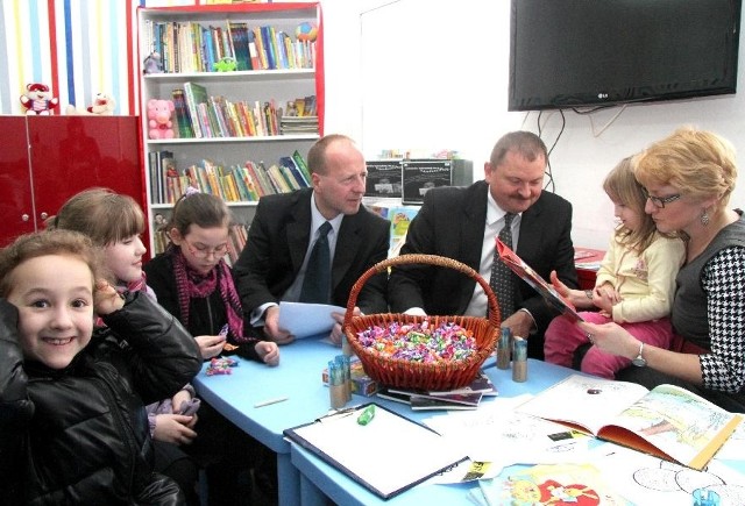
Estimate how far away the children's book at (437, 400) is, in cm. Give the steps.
Edge pixels: (378, 394), (482, 398)
Physical size ≈ 22.9 cm
Size in pixels = √((482 - 378)² + (398 - 394)²) = 104 px
Focal length ≈ 590 px
Depth = focal length × physical size / size in pixels = 590 × 22.9 / 104 = 129.9 cm
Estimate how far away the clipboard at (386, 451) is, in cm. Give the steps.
Edge pixels: (284, 431), (465, 457)
Physical size ≈ 34.6 cm
Size in pixels = √((465 - 284)² + (457 - 431)²) = 183 px
Depth = focal length × physical size / size in pixels = 590 × 34.6 / 183 = 111.6 cm
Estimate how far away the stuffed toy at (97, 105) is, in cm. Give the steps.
Edge pixels: (66, 107), (114, 106)
Physical size ≈ 36.1 cm
Size in pixels = √((114 - 66)² + (107 - 106)²) = 48 px
Depth = focal length × physical size / size in pixels = 590 × 36.1 / 48 = 443.7 cm
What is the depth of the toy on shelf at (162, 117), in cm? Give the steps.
Edge pixels: (160, 99), (160, 139)
Physical size ≈ 27.5 cm
Size in pixels = 139 - 99 = 40 px
Depth = focal length × physical size / size in pixels = 590 × 27.5 / 40 = 405.6 cm
